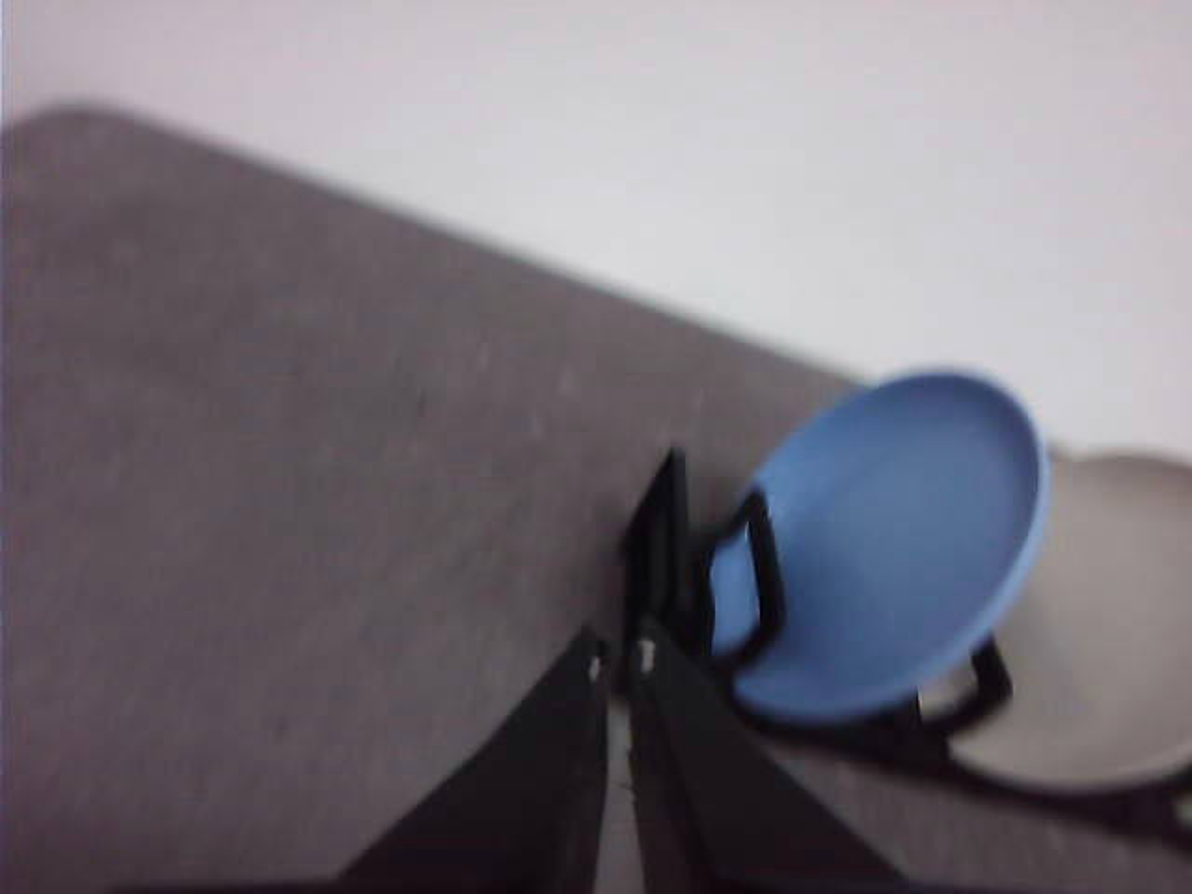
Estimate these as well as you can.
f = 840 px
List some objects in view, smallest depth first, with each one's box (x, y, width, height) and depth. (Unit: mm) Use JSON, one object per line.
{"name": "blue plate", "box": [710, 372, 339, 351], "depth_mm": 439}
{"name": "white plate", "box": [952, 456, 240, 336], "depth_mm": 445}
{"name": "black dish rack", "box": [622, 449, 570, 402], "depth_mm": 477}

